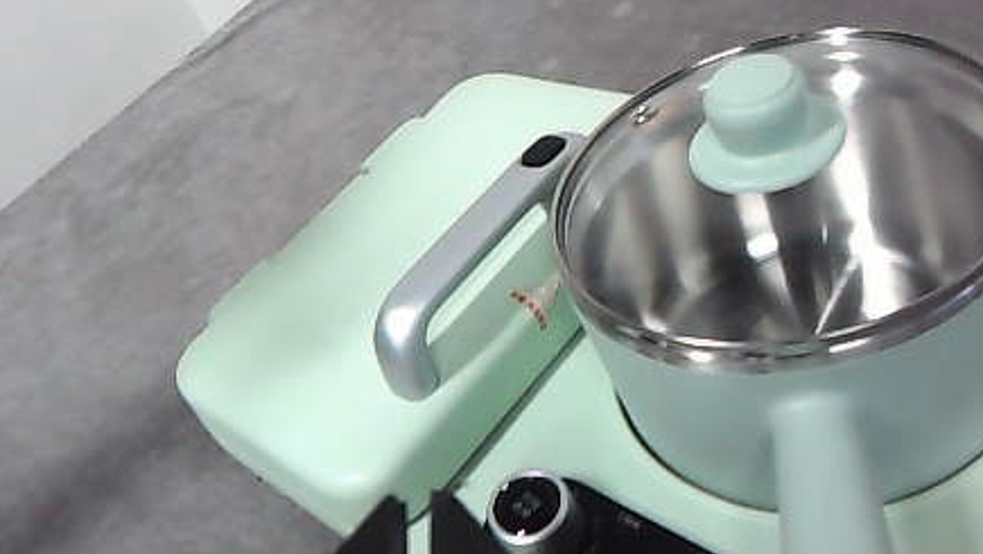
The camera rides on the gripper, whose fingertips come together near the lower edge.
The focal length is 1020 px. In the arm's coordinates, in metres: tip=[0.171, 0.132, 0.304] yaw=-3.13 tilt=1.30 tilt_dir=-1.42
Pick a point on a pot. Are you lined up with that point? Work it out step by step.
Pot: pixel (794, 236)
Going straight down, the gripper lands: below the image
Error right in the image: about 0.074 m
Error up in the image: about 0.199 m
Image right, in the arm's axes = (cos(yaw), sin(yaw)) = (cos(-3.13), sin(-3.13)) = (-1.000, -0.012)
Image up, in the arm's axes = (-sin(yaw), cos(yaw)) = (0.012, -1.000)
Move = error right * image right + error up * image up = 0.074 * (-1.000, -0.012) + 0.199 * (0.012, -1.000) = (-0.072, -0.200) m
New position = tip + move = (0.171, 0.132) + (-0.072, -0.200) = (0.099, -0.068) m
Length of the move = sqrt((-0.072)^2 + (-0.200)^2) = 0.213 m
Lined up (within 0.02 m)? 0.213 >= 0.02, so no
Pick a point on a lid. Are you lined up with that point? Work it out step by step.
Lid: pixel (810, 195)
Going straight down, the gripper lands: below the image
Error right in the image: about 0.083 m
Error up in the image: about 0.205 m
Image right, in the arm's axes = (cos(yaw), sin(yaw)) = (cos(-3.13), sin(-3.13)) = (-1.000, -0.012)
Image up, in the arm's axes = (-sin(yaw), cos(yaw)) = (0.012, -1.000)
Move = error right * image right + error up * image up = 0.083 * (-1.000, -0.012) + 0.205 * (0.012, -1.000) = (-0.081, -0.206) m
New position = tip + move = (0.171, 0.132) + (-0.081, -0.206) = (0.090, -0.074) m
Length of the move = sqrt((-0.081)^2 + (-0.206)^2) = 0.221 m
Lined up (within 0.02 m)? 0.221 >= 0.02, so no
